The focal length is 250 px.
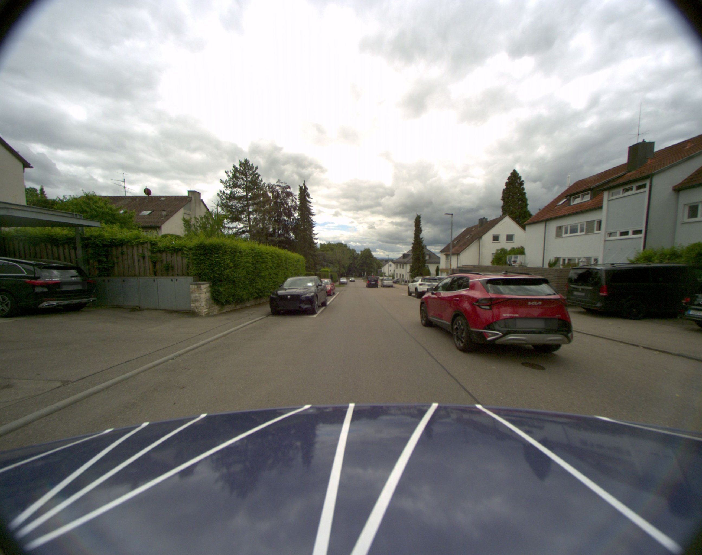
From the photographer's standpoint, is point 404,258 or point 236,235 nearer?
point 236,235

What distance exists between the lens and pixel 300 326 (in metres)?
8.56

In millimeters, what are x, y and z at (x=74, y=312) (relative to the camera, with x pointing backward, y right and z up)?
(-8364, -9422, -1078)

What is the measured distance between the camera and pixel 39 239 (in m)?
8.83

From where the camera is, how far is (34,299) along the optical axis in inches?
267

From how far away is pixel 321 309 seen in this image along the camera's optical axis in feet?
41.8

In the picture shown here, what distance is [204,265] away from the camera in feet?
30.4

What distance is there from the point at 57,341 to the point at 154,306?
126 inches

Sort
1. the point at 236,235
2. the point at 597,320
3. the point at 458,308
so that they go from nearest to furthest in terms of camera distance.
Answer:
the point at 597,320, the point at 458,308, the point at 236,235

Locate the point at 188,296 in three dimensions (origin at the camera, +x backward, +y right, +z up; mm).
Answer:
(-9035, -6005, -606)

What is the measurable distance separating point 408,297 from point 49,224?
18611 mm

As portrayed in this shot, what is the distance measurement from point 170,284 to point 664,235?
80.5ft

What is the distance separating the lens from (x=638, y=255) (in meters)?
13.9

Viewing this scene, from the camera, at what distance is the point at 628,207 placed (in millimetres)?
14791

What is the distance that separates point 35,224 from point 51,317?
9.26 ft

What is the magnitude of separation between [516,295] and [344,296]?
687 inches

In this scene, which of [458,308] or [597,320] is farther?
[458,308]

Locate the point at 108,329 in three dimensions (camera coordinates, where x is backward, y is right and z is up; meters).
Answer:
(-7.20, -7.12, -1.43)

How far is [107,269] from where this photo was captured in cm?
960

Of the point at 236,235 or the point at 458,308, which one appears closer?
the point at 458,308

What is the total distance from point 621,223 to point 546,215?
9694 millimetres

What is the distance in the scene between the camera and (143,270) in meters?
9.71

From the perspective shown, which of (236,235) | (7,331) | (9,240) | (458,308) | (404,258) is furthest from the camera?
(404,258)
